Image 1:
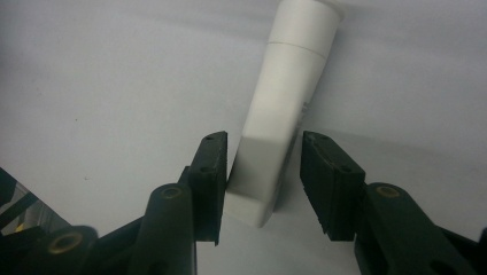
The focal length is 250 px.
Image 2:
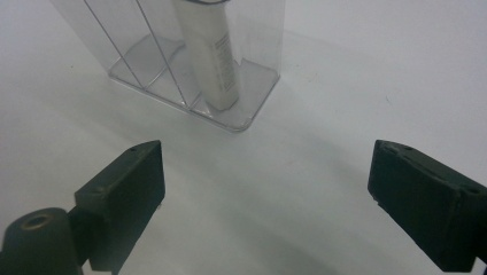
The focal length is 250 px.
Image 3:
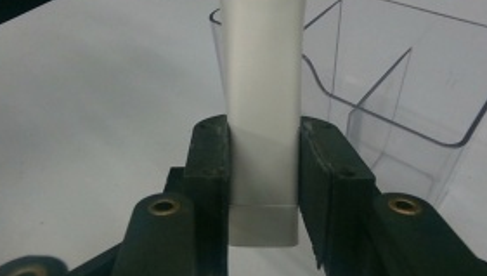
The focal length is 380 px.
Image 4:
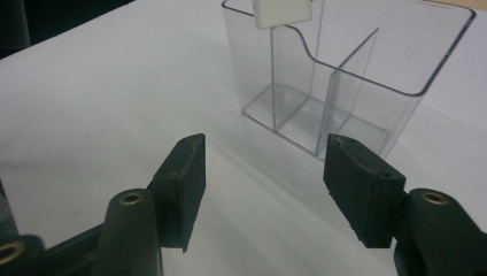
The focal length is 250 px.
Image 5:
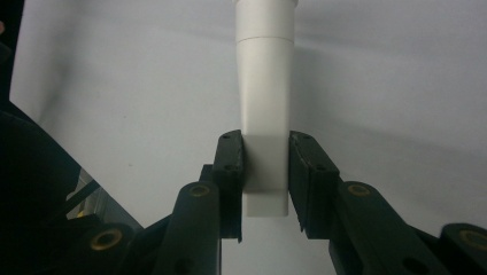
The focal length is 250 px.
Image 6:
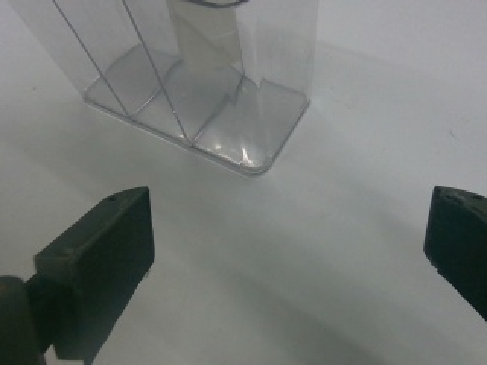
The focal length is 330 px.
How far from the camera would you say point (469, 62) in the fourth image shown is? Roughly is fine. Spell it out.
two hundred forty-five millimetres
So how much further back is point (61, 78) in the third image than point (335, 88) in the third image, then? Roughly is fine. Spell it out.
ninety-eight millimetres
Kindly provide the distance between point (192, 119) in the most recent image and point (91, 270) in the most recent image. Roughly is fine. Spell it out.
ninety-two millimetres
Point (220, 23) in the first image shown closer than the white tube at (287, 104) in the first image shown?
no
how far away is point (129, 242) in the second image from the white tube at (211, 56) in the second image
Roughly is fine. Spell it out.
seventy-eight millimetres
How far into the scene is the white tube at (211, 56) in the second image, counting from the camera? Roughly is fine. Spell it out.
one hundred ten millimetres
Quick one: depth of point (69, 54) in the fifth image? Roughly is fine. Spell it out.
two hundred seventy-five millimetres
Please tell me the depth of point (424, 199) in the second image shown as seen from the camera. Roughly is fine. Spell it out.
seventy millimetres
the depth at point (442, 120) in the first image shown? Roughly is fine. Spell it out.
eighty-nine millimetres
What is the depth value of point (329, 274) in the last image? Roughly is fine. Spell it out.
one hundred thirty-one millimetres
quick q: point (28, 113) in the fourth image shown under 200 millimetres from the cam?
no
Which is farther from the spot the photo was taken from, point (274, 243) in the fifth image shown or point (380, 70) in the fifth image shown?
point (274, 243) in the fifth image shown
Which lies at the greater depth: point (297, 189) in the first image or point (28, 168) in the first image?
point (28, 168) in the first image
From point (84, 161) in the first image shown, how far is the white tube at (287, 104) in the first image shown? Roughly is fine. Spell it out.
one hundred fifty-three millimetres
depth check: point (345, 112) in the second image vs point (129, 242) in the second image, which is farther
point (345, 112) in the second image
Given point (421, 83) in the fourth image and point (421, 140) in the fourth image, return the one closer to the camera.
point (421, 83) in the fourth image
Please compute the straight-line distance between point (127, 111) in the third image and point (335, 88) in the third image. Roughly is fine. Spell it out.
one hundred sixty-three millimetres
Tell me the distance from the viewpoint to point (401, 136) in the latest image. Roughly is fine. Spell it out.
one hundred sixty millimetres
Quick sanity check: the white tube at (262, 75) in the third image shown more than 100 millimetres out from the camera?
no
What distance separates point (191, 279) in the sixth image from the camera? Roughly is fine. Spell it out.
one hundred thirty-eight millimetres
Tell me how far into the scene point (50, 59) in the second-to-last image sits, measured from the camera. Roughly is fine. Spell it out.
three hundred two millimetres
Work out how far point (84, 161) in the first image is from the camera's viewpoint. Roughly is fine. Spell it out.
one hundred seventy-two millimetres
